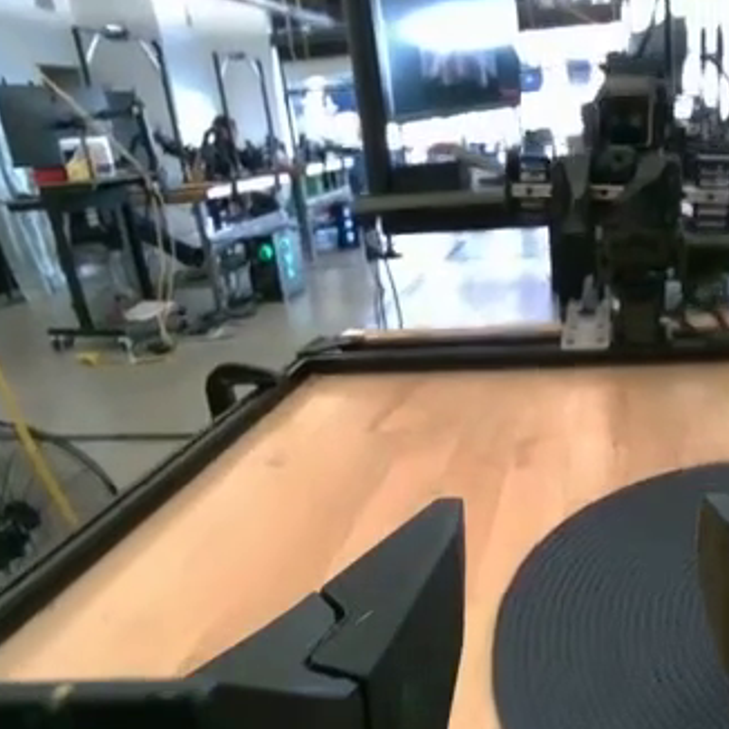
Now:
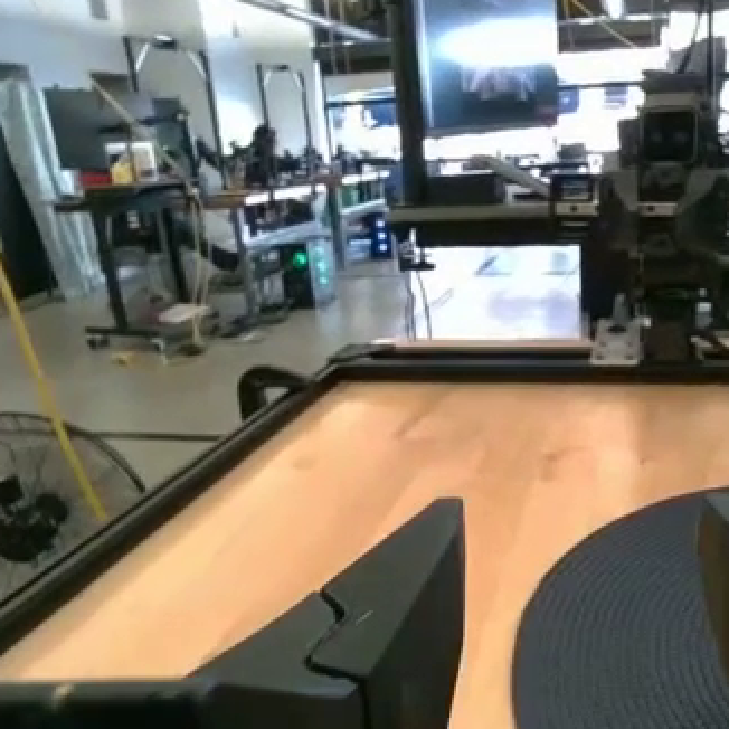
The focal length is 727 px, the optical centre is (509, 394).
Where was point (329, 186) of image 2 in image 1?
[293, 176]
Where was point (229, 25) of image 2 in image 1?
[181, 13]
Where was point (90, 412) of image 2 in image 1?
[56, 415]
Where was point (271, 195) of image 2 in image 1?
[234, 187]
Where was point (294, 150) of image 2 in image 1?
[255, 141]
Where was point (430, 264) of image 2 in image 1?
[397, 253]
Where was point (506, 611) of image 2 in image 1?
[485, 599]
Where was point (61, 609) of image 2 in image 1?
[33, 620]
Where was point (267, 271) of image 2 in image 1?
[233, 265]
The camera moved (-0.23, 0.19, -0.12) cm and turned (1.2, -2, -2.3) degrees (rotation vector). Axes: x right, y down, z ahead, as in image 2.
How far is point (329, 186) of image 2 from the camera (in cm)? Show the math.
Match in image 1: (293, 176)
Lens distortion: small
Without the rotation = (293, 176) rotated by (-1.2, 2, 2.3) degrees = (330, 187)
Disparity in x = 330 − 329 = 1 px, too small to triangulate
Depth by eye ≈ 540.1 cm
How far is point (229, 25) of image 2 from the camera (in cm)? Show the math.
Match in image 1: (181, 13)
Lens distortion: small
Without the rotation = (181, 13) rotated by (-1.2, 2, 2.3) degrees = (229, 26)
Disparity in y = 26 − 25 = 1 px, too small to triangulate
Depth by eye ≈ 532.0 cm
